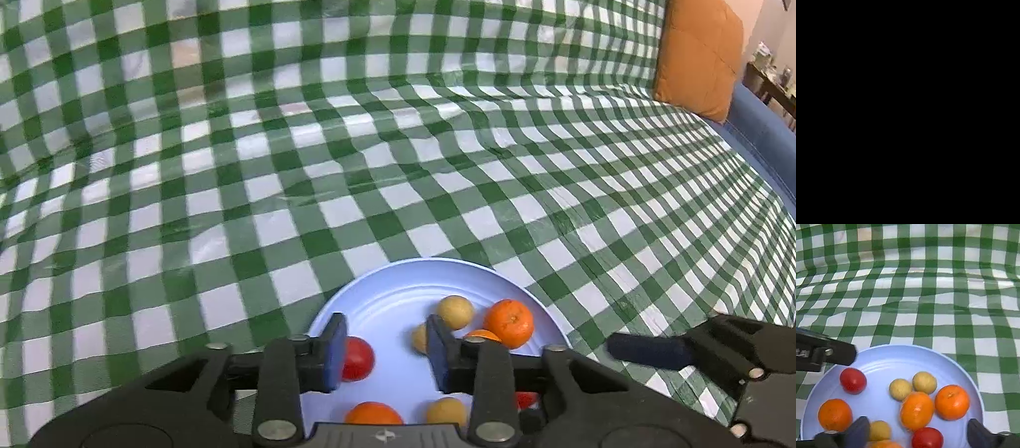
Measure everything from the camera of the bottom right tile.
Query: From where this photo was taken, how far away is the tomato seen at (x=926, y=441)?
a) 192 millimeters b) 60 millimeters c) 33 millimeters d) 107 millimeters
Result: a) 192 millimeters
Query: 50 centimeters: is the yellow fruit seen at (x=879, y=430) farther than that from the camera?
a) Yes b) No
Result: b) No
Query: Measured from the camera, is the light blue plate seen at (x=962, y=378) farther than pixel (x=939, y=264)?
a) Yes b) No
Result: b) No
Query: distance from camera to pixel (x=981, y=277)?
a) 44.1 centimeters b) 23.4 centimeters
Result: a) 44.1 centimeters
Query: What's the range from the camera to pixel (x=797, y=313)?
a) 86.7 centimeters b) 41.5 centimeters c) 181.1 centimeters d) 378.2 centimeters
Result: b) 41.5 centimeters
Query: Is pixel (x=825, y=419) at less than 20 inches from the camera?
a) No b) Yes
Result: b) Yes
